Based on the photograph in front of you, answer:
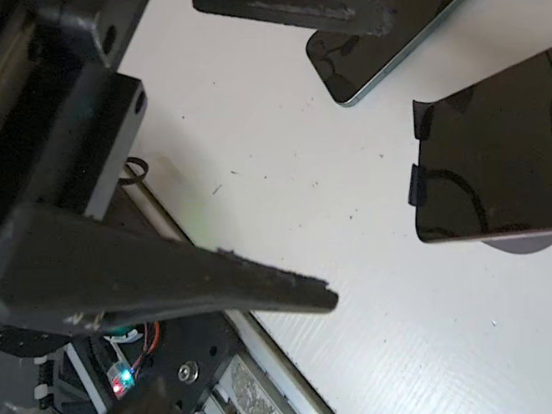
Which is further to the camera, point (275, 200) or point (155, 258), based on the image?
point (275, 200)

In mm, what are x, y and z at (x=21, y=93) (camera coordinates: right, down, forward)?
(-64, -29, 158)

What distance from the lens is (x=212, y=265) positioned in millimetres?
147

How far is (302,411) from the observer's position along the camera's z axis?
385 mm

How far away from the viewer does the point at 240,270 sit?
0.15m

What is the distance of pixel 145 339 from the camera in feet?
1.50

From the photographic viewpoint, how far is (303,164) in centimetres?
42.4

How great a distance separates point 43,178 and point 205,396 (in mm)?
294

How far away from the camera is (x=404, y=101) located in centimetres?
38.2

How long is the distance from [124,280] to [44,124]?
4.8 centimetres

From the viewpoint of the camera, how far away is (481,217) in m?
0.25

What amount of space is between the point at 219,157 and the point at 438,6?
0.21 metres

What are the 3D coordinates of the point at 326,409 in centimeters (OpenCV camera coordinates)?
(3.6, 11.3, 37.9)

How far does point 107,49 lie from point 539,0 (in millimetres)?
290

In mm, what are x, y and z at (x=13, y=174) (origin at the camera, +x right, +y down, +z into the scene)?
(-62, -9, 154)

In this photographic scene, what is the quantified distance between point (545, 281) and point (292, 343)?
0.17m

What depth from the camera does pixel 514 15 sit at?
0.34 m

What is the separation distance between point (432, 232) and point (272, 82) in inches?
8.76

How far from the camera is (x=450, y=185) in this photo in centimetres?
27.0
